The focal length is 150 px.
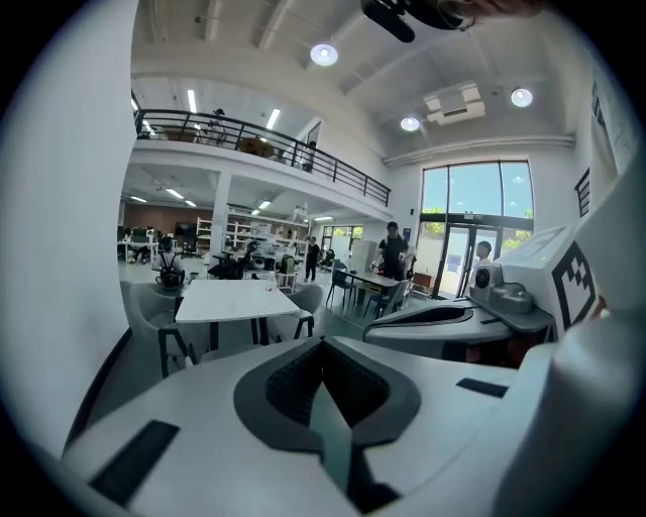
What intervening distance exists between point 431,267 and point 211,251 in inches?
232.10

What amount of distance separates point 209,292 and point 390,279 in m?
2.617

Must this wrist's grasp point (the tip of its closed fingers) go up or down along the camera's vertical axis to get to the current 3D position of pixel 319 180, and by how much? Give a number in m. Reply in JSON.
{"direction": "up", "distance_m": 2.039}

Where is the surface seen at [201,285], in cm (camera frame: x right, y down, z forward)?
(-95.7, 19.6, 100.8)

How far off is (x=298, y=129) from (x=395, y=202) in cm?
427.0

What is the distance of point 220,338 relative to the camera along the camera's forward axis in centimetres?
141.4

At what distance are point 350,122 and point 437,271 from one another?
5.413m

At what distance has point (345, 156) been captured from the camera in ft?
13.944

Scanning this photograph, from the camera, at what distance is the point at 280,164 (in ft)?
9.668

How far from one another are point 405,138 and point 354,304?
5.858 meters

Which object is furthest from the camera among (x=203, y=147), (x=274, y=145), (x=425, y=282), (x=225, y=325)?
(x=425, y=282)

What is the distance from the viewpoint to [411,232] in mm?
4683

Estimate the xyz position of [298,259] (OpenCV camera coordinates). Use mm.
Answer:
(-627, -32, 3782)

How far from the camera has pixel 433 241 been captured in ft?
14.013

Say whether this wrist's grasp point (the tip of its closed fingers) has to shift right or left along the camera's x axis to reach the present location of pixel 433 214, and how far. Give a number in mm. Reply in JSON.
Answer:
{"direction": "right", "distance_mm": 3606}

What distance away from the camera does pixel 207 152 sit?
2123 mm

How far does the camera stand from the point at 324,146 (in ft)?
12.659

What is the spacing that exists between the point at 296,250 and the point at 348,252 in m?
3.033

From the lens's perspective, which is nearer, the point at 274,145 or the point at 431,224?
the point at 274,145

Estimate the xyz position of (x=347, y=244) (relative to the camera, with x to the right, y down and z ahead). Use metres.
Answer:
(1.009, -0.640, 6.258)

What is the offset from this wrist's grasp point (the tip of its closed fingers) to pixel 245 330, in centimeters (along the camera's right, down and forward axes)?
(-96.8, 82.0, 157.0)

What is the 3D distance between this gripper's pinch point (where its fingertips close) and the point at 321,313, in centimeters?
267.8

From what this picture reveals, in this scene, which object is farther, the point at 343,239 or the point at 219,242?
the point at 343,239

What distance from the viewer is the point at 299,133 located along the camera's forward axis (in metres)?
4.295

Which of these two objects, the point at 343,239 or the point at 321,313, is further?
the point at 343,239

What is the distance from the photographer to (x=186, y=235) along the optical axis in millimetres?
5033

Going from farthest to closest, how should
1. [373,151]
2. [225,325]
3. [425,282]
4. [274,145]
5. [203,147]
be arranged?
[373,151]
[425,282]
[274,145]
[203,147]
[225,325]
